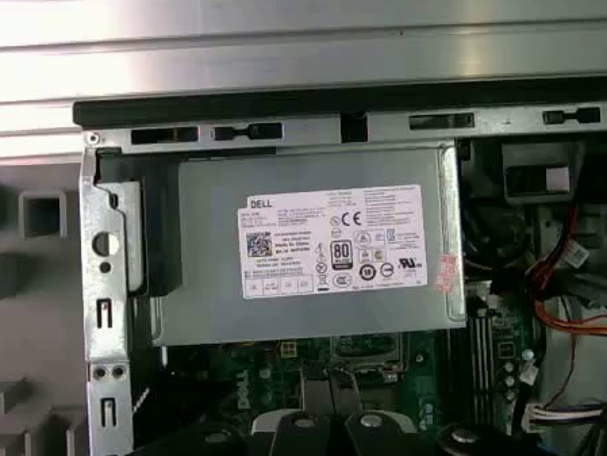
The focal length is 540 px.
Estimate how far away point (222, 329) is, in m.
0.221
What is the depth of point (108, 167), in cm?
21.1
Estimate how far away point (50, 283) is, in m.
0.370
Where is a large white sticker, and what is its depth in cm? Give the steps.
Position in the image: (334, 238)
Edge pixels: (238, 248), (424, 235)
Size in the image = √((424 - 238)² + (248 - 235)²) = 186 px
Actual size ≈ 7.8 cm
Distance = focal length · actual size / size in the image = 540 · 7.8 / 186 = 22.6 cm
